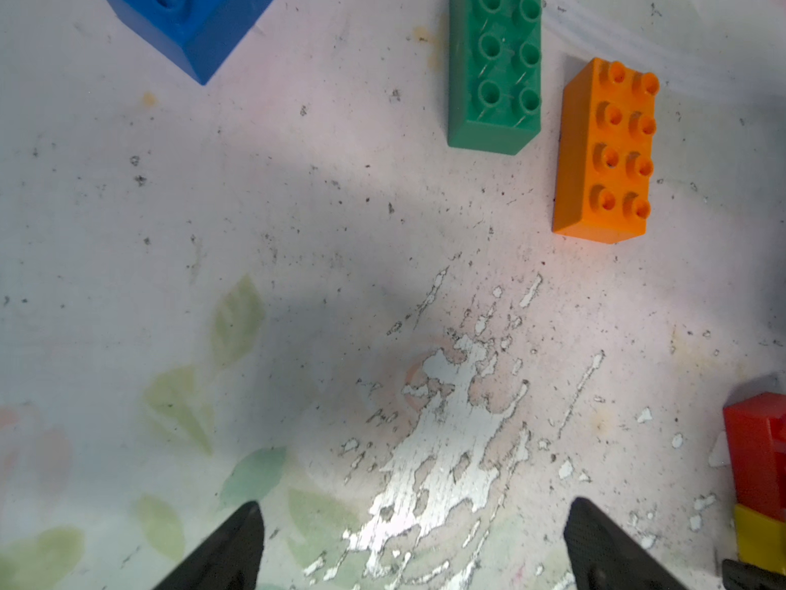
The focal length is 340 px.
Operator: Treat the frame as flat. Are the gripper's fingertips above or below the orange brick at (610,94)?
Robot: Below.
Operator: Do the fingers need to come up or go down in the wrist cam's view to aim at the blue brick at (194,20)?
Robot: Up.
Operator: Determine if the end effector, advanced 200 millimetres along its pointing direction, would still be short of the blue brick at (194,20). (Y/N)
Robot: N.
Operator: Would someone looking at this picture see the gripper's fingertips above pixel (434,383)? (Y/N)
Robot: N.
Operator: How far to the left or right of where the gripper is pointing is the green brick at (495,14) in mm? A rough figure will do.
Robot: 30 millimetres right.
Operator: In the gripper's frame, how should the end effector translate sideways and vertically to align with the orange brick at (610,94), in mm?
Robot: 81 millimetres right, 98 millimetres up.
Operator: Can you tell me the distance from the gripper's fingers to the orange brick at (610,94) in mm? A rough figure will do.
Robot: 162 millimetres.
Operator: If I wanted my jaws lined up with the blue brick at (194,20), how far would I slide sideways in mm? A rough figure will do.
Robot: 69 millimetres left.
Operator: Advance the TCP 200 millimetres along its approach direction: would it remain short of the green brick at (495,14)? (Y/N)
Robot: N.
